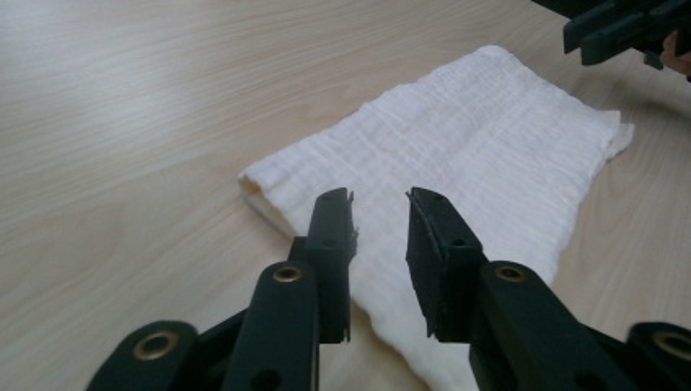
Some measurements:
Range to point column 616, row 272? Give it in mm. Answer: about 196 millimeters
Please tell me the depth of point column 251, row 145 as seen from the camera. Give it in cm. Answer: about 20.0 centimeters
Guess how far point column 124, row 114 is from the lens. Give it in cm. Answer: about 19.5 centimeters
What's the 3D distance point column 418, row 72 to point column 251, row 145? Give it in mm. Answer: about 163 millimeters
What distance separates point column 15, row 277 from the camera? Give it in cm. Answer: about 13.2 centimeters
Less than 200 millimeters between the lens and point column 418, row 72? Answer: no
